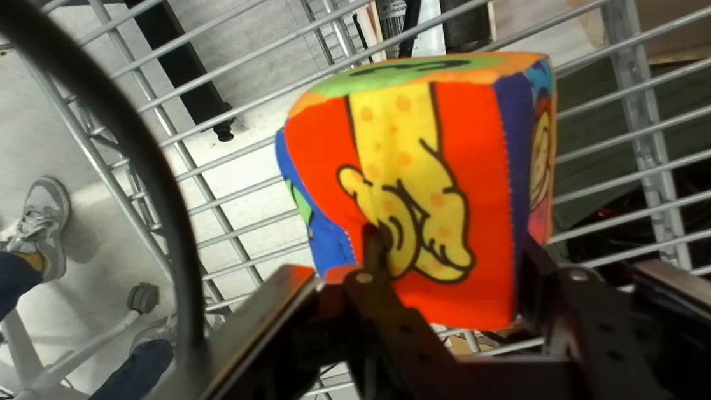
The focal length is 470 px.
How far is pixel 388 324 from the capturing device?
0.099 m

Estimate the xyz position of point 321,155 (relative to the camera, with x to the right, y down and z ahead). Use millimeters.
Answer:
(-11, -14, 145)

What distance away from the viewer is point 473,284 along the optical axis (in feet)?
0.467

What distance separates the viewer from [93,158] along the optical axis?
255mm

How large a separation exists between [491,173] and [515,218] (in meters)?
0.016

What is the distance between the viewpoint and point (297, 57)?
93.0 centimetres

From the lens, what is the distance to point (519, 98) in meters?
0.125

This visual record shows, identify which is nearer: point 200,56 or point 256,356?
point 256,356

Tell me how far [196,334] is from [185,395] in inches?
0.72

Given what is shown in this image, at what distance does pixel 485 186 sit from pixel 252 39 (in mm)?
884

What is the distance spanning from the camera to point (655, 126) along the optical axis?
19.9cm

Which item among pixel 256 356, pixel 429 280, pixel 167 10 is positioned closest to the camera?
pixel 256 356

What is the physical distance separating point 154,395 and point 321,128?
85 millimetres

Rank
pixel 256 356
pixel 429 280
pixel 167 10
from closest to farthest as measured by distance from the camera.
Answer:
pixel 256 356 < pixel 429 280 < pixel 167 10

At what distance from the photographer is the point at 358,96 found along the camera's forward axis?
0.441 ft

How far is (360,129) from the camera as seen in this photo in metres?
0.136

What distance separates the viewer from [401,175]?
0.135m

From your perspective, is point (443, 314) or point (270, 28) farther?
point (270, 28)

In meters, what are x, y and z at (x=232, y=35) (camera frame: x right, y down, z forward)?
(-0.240, -0.322, 0.925)

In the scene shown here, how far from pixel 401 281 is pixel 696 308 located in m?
0.077

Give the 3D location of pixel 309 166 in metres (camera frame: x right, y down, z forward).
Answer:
(-0.015, -0.011, 0.149)

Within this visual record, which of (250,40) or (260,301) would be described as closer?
(260,301)

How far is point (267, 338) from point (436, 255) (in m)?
0.060
